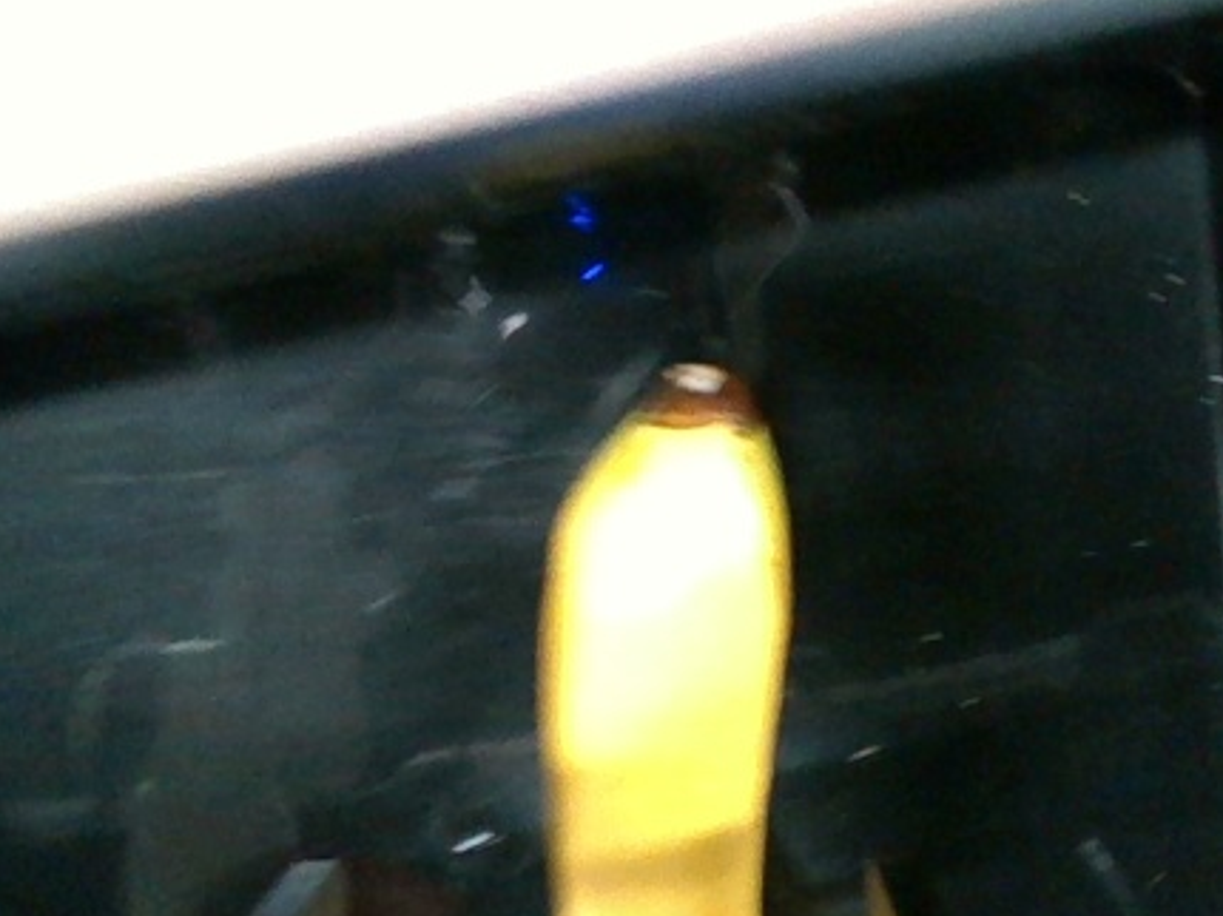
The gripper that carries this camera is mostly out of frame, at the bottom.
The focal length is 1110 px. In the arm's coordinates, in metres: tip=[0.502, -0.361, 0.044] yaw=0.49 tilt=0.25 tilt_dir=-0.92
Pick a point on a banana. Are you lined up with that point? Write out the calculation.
Banana: at (666, 729)
Going straight down, the gripper lands at: (611, 862)
Offset right in the picture ~ 0.009 m
Offset up in the picture ~ 0.023 m
Picture right, in the arm's axes = (cos(yaw), sin(yaw)) = (cos(0.49), sin(0.49)) = (0.882, 0.471)
Picture up, in the arm's axes = (-sin(yaw), cos(yaw)) = (-0.471, 0.882)
Move = offset right * picture right + offset up * picture up = 0.009 * (0.882, 0.471) + 0.023 * (-0.471, 0.882) = (-0.003, 0.025) m
Goal = tip + move = (0.502, -0.361) + (-0.003, 0.025) = (0.499, -0.336) m
Length of the move = sqrt((-0.003)**2 + 0.025**2) = 0.025 m
Lined up (within 0.02 m)? 0.025 >= 0.02, so no
